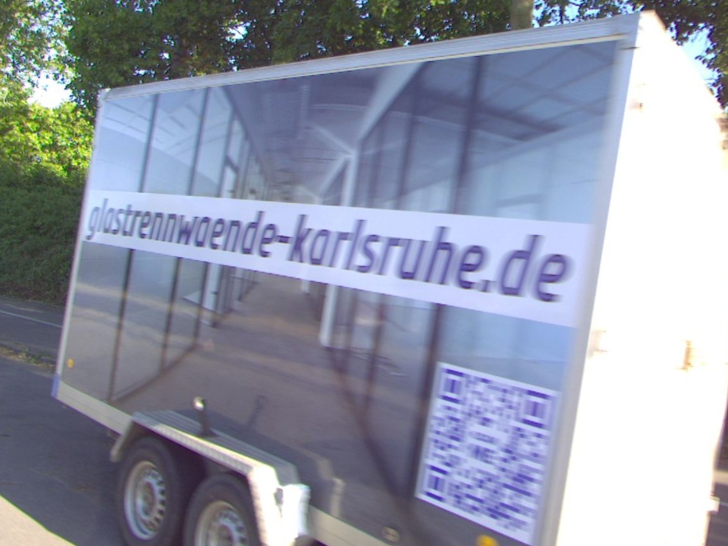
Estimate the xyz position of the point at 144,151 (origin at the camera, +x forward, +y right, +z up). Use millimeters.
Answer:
(4346, -1368, 732)

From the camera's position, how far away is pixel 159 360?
3981 mm

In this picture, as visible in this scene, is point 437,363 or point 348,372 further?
point 348,372

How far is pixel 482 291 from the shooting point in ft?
7.76

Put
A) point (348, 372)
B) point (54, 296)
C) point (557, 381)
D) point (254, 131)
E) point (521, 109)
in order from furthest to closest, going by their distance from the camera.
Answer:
point (54, 296), point (254, 131), point (348, 372), point (521, 109), point (557, 381)

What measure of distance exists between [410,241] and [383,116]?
0.58 m

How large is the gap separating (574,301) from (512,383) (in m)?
0.37

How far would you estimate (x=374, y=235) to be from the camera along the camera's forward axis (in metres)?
2.74

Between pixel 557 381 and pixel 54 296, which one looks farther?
pixel 54 296

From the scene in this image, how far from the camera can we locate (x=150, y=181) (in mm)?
4266

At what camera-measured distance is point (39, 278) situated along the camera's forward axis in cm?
1873

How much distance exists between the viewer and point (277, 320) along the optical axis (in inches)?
127

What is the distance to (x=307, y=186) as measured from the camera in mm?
3182

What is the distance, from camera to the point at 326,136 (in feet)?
10.3

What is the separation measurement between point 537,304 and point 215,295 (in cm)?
196

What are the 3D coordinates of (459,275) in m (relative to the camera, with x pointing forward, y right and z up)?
(2.49, 0.38, -0.01)

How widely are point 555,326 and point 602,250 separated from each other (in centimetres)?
31

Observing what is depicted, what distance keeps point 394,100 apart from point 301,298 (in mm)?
984

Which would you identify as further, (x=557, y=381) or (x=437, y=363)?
(x=437, y=363)

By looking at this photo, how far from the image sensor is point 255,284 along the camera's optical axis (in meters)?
3.36

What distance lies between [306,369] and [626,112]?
69.7 inches

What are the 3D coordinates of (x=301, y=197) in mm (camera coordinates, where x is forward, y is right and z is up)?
(3204, -291, 352)

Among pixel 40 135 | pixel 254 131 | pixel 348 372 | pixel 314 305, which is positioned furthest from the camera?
pixel 40 135
